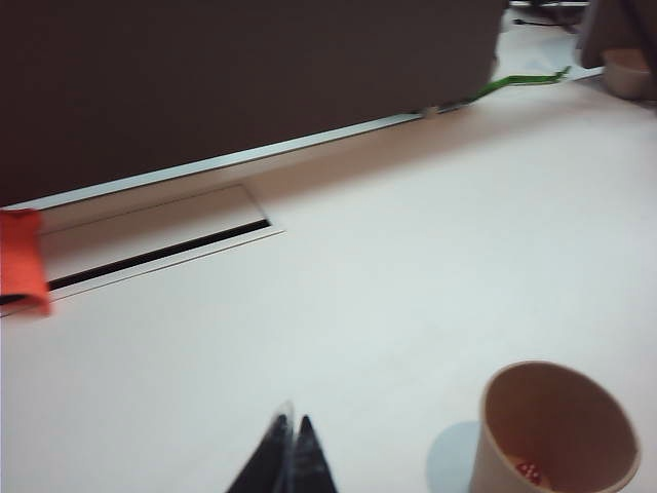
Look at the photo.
Along the gripper's pointing direction, how far is the fingertip plane from the paper cup located at (x=550, y=420)?
Around 127 millimeters to go.
To get my fingers lined up with the paper cup located at (x=550, y=420), which way and how far do I move sideways?
132 millimeters right or so.
